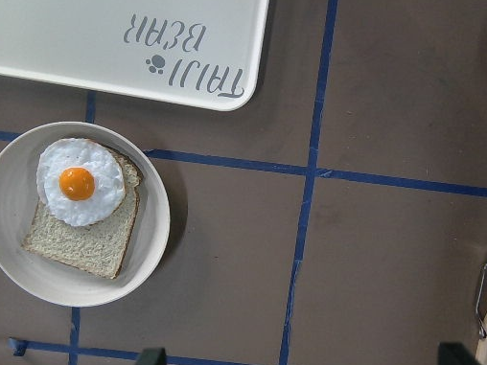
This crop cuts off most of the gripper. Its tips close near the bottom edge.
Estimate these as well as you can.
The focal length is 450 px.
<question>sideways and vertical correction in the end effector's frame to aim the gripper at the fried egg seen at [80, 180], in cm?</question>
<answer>Left by 20.3 centimeters, up by 3.9 centimeters</answer>
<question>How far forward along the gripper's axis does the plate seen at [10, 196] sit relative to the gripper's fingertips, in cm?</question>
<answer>Roughly 32.4 centimeters</answer>
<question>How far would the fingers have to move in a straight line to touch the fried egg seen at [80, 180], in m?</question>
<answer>Roughly 0.364 meters</answer>
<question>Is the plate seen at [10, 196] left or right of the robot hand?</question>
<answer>Left</answer>
